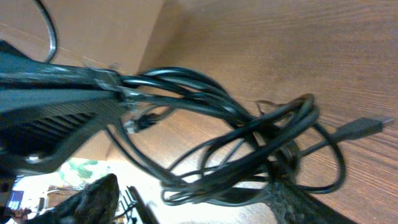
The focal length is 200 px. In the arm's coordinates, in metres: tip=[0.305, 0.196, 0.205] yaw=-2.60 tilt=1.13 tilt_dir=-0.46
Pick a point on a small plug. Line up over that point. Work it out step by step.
Small plug: at (360, 127)
Where the gripper would land: (343, 197)
Offset right in the picture ≈ 0.036 m
Offset up in the picture ≈ 0.074 m
Picture right, in the arm's axes = (cos(yaw), sin(yaw)) = (cos(-2.60), sin(-2.60)) = (-0.857, -0.516)
Picture up, in the arm's axes = (-sin(yaw), cos(yaw)) = (0.516, -0.857)
Move = offset right × picture right + offset up × picture up = 0.036 × (-0.857, -0.516) + 0.074 × (0.516, -0.857) = (0.007, -0.082) m
Target = tip + move = (0.305, 0.196) + (0.007, -0.082) = (0.312, 0.114) m
Length of the move = √(0.007² + (-0.082)²) = 0.082 m
Already lined up (within 0.02 m)? 0.082 ≥ 0.02, so no
